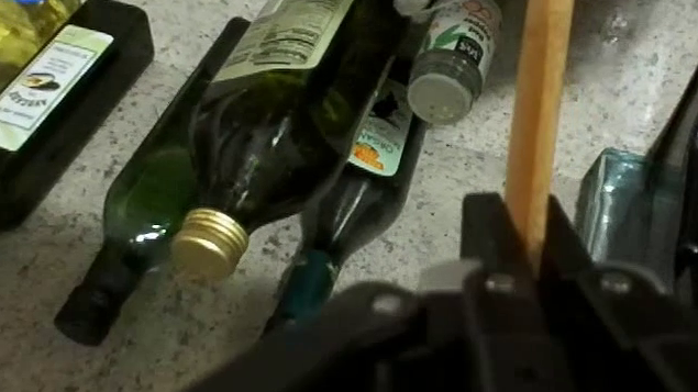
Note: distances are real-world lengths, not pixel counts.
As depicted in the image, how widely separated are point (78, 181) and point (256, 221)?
228 millimetres

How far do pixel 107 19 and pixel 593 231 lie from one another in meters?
0.410

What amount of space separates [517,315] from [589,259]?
27mm

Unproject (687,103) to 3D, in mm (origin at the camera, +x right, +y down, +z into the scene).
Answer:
(228, -62, 537)

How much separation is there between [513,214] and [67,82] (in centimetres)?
50.6

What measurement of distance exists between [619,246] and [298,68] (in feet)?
0.873

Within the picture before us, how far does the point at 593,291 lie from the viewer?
126 millimetres

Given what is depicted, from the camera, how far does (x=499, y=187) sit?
62.5 cm

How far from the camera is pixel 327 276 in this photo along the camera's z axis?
51.0cm

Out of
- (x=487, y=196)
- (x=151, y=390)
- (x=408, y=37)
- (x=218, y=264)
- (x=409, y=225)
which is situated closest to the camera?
(x=487, y=196)

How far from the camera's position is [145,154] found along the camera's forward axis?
51.3cm

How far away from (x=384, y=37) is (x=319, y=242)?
5.54 inches

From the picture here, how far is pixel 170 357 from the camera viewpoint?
20.43 inches

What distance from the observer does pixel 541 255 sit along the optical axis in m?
0.146

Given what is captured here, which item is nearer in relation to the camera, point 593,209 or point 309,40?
point 309,40

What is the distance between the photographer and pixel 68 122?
0.598 metres

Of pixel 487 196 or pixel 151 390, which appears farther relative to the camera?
pixel 151 390

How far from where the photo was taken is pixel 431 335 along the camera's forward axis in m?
0.124

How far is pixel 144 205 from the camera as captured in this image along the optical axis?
19.48 inches

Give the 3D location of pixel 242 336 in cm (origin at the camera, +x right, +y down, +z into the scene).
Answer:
(-6.9, 9.1, 53.2)

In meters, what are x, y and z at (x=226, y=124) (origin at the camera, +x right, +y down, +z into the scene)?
(-0.067, -0.040, 0.446)

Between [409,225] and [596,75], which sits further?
[409,225]

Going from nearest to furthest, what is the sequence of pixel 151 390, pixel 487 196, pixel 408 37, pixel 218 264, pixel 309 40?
pixel 487 196 < pixel 218 264 < pixel 309 40 < pixel 151 390 < pixel 408 37
